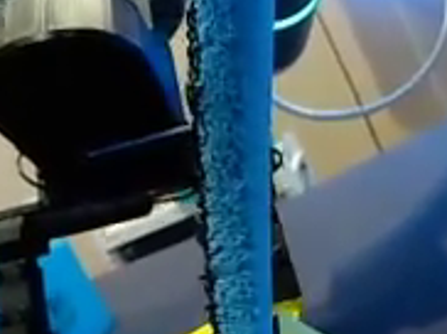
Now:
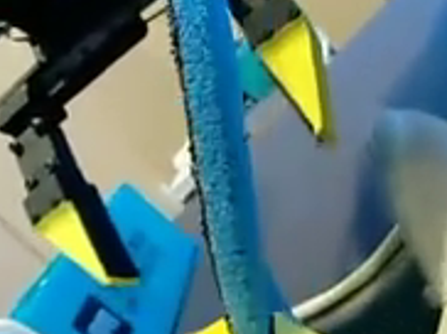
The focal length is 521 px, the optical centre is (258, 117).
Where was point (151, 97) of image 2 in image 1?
hidden
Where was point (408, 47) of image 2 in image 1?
[377, 225]
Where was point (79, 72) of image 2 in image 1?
[75, 222]
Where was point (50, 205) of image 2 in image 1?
out of view
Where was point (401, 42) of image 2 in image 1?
[372, 214]
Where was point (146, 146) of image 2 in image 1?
hidden
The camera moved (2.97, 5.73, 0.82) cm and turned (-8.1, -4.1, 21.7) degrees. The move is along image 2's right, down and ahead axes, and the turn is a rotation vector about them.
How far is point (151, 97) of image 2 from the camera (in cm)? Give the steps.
Match in image 1: hidden, so can't triangulate
Depth by eye: about 258.9 cm
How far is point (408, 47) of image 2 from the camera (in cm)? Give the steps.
Match in image 1: (377, 225)
Lens distortion: too large to triangulate
Depth by eye: about 59.1 cm
